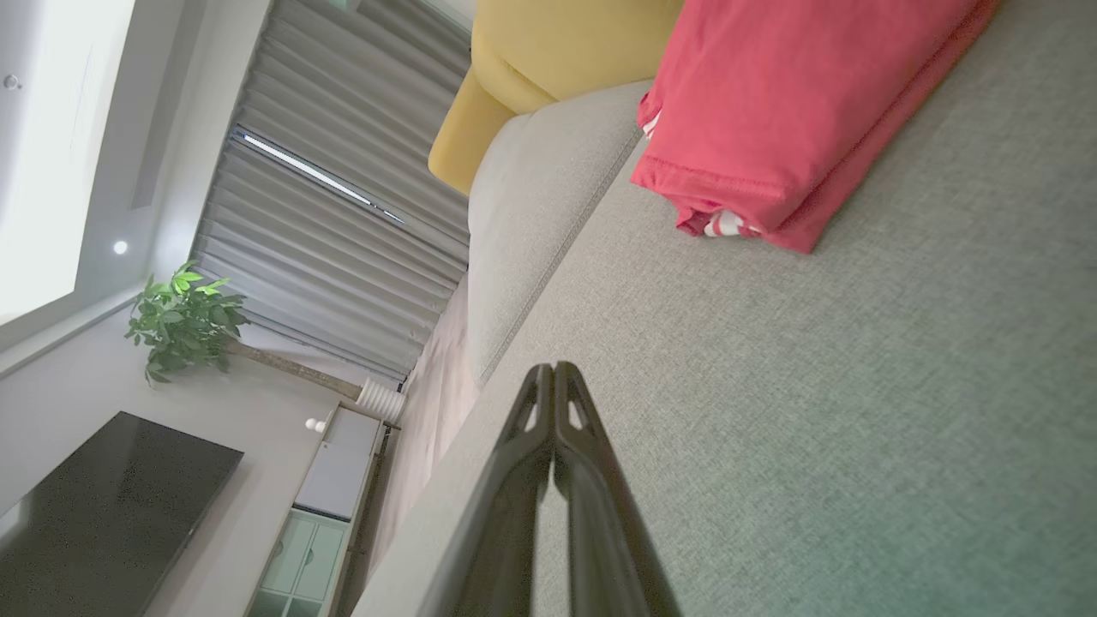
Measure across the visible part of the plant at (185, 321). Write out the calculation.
Actual span ≈ 67.0 cm
Edge pixels: (176, 270), (193, 364)
Apparent span = sqrt((193 - 176)^2 + (364 - 270)^2) = 96 px
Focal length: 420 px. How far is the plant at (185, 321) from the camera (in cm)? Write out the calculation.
Distance from the camera = focal length * actual span / apparent span = 420 * 67.0 / 96 = 293.1 cm
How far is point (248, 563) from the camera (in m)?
2.182
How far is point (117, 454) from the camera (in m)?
2.170
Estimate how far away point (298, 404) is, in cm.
322.1
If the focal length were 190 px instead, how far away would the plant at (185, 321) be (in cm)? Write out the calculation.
Distance from the camera = focal length * actual span / apparent span = 190 * 67.0 / 96 = 132.6 cm
